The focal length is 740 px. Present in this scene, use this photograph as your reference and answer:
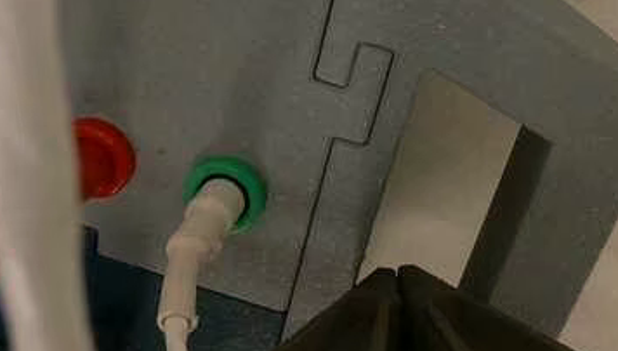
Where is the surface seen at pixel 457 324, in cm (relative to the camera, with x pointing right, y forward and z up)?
(2.2, 10.7, -2.2)

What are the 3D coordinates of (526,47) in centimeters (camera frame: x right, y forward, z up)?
(3.2, 10.6, 1.9)

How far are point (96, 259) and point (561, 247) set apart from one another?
84 mm

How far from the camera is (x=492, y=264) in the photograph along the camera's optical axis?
0.126m

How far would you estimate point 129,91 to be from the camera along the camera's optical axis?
0.405 ft

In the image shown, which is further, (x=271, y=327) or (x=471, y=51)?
(x=271, y=327)

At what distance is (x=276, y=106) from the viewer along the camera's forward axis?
0.119 meters

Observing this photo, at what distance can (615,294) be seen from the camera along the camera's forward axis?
0.686 feet

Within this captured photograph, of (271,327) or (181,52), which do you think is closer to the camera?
(181,52)

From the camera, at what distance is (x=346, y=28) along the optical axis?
110mm

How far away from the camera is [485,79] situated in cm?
10.9

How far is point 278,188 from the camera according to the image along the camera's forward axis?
0.125 metres

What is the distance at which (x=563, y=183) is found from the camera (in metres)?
0.114

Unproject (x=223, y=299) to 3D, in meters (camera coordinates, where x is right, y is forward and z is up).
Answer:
(-0.016, 0.139, -0.023)

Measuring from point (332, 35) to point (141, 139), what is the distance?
3.9 centimetres

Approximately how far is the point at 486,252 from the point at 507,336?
0.030 metres

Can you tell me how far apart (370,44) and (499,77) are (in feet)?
0.065

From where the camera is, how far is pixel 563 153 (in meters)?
0.111
